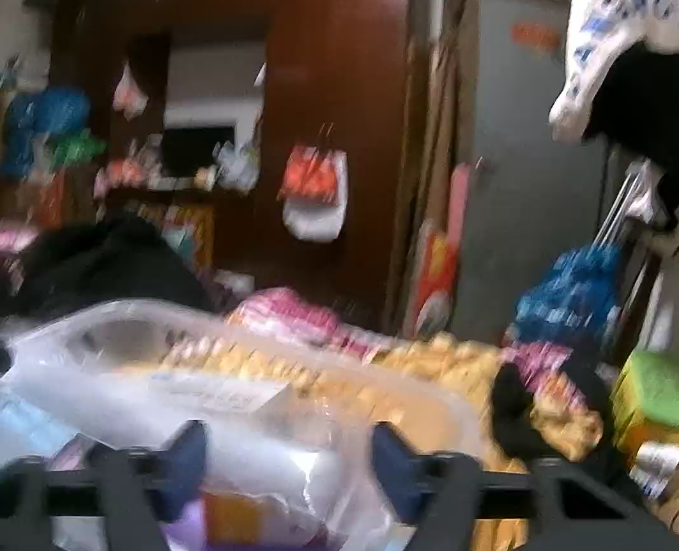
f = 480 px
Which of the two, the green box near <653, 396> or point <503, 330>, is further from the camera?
point <503, 330>
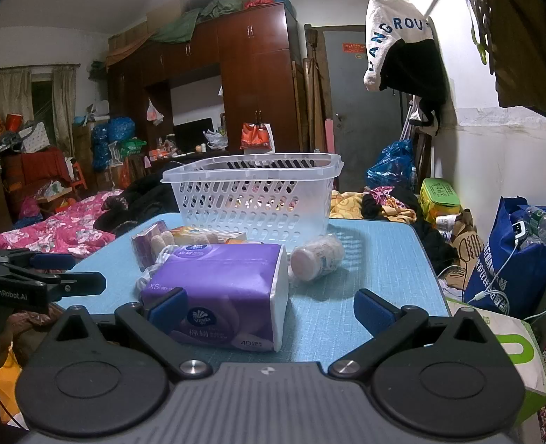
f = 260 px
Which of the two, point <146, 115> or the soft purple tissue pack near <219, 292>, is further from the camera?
point <146, 115>
